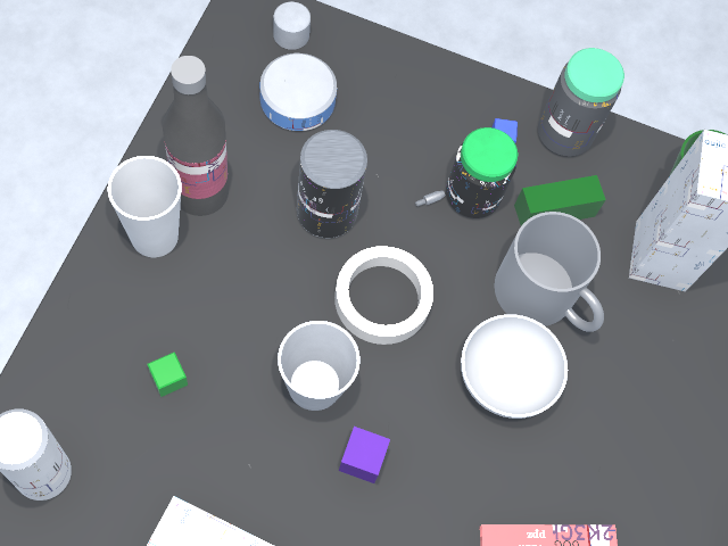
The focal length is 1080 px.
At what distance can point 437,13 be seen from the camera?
2411 millimetres

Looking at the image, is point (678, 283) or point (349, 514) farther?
point (678, 283)

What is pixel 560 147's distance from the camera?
3.939 ft

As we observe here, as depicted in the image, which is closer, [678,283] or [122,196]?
[122,196]

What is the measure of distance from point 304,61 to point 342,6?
4.103ft

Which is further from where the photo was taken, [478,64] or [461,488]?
[478,64]

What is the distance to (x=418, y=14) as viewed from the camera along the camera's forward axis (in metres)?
2.405

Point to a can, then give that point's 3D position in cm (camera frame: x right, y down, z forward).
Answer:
[330, 182], at (-3.3, -8.8, 104.2)

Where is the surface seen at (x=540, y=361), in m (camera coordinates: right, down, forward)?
(0.182, 0.091, 1.107)

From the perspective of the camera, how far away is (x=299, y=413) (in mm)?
1074

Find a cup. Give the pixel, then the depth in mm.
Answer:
[147, 198], 1108 mm

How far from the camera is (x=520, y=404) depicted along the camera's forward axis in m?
1.091

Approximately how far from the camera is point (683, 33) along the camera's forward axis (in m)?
2.451

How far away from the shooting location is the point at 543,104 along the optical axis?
1245 millimetres

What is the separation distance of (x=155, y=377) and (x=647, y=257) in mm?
516

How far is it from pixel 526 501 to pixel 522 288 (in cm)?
21.0

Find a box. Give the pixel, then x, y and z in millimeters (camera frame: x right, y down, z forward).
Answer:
(685, 218), at (308, -52, 1029)

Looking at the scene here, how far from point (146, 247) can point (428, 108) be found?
1.188 ft

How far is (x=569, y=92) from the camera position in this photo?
112.3 cm

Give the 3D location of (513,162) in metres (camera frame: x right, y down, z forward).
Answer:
(0.153, -0.113, 1.097)
